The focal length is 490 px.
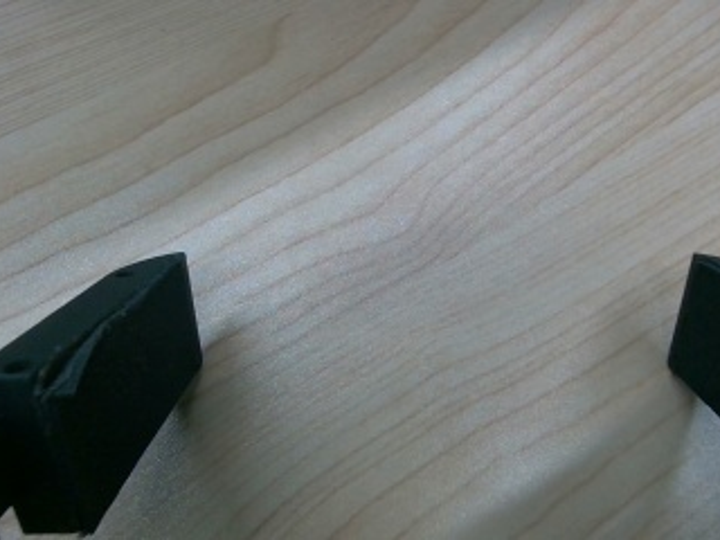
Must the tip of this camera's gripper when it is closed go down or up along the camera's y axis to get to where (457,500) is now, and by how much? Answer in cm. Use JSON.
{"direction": "down", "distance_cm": 3.9}

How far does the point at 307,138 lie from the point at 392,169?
1.01 inches

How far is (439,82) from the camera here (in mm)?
142

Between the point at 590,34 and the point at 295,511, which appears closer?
the point at 295,511

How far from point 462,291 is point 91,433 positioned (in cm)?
7.9

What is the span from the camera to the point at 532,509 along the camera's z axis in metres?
0.094

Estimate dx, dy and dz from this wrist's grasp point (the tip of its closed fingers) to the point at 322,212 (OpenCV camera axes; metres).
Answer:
(-0.027, -0.022, 0.013)

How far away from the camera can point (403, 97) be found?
14.0 cm

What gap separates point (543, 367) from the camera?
106mm

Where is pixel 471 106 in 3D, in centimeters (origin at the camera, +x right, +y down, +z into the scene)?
(3.2, -4.7, 13.8)

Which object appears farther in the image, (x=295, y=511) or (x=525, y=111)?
(x=525, y=111)

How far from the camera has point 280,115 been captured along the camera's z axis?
13.9 centimetres

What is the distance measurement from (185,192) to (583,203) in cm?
10.3

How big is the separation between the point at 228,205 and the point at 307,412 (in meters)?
0.057

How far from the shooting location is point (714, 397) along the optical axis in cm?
7.9

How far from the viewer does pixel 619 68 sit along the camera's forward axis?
5.57 inches

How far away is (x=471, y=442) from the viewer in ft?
0.330

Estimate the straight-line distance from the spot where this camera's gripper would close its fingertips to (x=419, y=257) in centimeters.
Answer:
1.3

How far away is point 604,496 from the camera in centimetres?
9.4

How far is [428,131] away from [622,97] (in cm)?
5.8

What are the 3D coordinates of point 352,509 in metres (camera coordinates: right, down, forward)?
(-0.001, 0.048, 0.097)

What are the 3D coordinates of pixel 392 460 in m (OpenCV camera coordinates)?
(0.007, 0.039, 0.100)

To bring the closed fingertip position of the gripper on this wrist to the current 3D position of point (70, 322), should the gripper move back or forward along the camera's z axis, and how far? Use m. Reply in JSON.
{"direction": "back", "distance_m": 0.044}

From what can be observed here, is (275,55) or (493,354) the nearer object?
(493,354)
